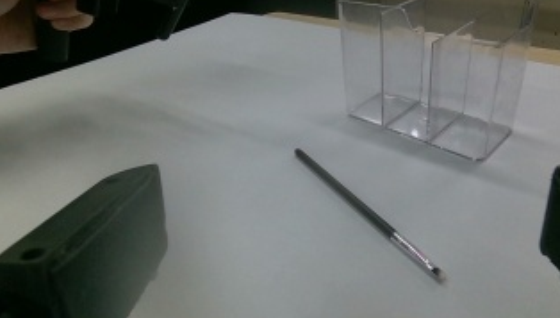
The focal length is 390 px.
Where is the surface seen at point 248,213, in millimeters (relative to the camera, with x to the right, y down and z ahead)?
(-20, 35, 256)

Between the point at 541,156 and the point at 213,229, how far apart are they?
22.8 centimetres

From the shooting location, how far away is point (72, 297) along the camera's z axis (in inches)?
2.39

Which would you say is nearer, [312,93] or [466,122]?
[466,122]

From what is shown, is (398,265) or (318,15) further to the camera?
(318,15)

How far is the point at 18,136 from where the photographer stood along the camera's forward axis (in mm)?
404

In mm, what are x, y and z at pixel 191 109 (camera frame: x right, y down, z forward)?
(-88, -50, 400)

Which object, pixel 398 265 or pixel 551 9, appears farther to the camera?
pixel 551 9

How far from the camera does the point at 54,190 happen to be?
1.031ft

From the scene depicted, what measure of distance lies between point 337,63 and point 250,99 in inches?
4.73

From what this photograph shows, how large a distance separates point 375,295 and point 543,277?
0.272ft

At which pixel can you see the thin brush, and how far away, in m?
(366, 211), 0.234 m

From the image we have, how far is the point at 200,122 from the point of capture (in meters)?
0.373

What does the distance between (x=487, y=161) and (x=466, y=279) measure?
10.6 cm

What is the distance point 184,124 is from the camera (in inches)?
14.76

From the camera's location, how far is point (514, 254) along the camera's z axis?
0.194 meters

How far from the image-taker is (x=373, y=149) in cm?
29.4

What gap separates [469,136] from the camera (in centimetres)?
25.3
